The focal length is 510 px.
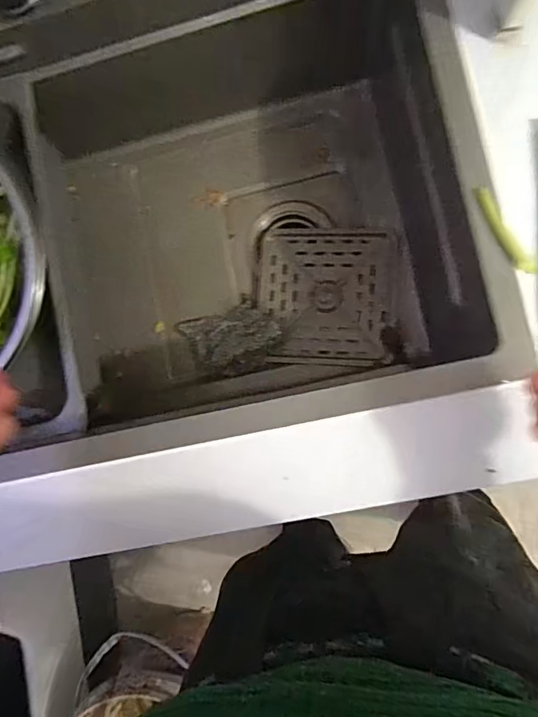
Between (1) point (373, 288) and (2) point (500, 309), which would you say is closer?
(2) point (500, 309)

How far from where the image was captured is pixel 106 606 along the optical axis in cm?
115.8

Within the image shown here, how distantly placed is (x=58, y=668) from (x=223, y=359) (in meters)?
0.78

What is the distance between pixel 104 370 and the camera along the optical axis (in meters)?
0.61

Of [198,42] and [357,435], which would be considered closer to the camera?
[357,435]

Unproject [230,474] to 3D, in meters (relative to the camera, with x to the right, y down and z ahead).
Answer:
(-0.029, 0.087, 0.384)

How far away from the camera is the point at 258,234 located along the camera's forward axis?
2.014 feet

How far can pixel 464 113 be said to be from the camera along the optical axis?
0.37m

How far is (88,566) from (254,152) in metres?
0.95

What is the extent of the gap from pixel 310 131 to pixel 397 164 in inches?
4.64

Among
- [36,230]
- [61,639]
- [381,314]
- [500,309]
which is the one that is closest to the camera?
[500,309]

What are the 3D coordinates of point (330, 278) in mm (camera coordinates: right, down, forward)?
(72, -94, 595)

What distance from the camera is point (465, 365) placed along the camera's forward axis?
37.3 cm

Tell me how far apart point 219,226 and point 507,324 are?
37.4 centimetres

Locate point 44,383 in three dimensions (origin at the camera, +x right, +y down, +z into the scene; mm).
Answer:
(-242, 27, 548)

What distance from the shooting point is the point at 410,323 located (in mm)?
570

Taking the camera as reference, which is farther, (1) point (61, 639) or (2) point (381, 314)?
(1) point (61, 639)

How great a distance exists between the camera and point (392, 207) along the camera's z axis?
0.57m

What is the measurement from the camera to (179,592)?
1185mm

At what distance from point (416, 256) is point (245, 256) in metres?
0.20

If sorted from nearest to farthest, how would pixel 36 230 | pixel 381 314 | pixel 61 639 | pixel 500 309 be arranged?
pixel 500 309, pixel 36 230, pixel 381 314, pixel 61 639

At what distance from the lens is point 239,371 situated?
1.924 feet

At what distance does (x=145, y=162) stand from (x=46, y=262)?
9.19 inches
